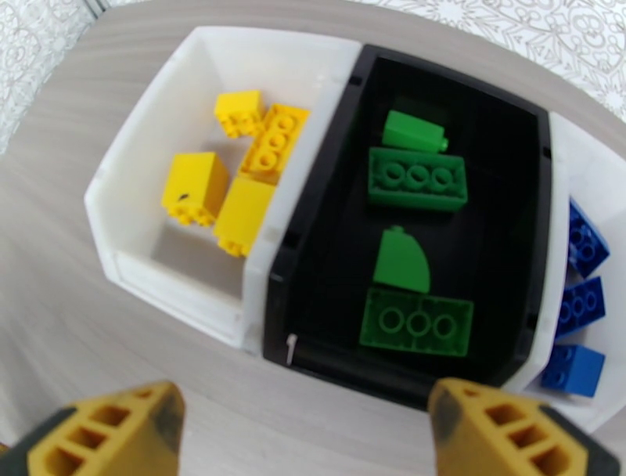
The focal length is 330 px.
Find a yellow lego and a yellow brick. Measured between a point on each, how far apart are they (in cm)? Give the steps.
Yellow lego: at (196, 185), depth ≈ 19.7 cm
Yellow brick: at (249, 197), depth ≈ 19.1 cm
Difference across the image ≈ 3.7 cm
Depth difference = 19.7 - 19.1 = 0.6 cm
Straight-line distance = √(difference across the image² + depth difference²) = √(3.7² + 0.6²) = 3.7 cm
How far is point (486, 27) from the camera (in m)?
0.27
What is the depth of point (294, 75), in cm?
20.0
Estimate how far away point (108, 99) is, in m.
0.28
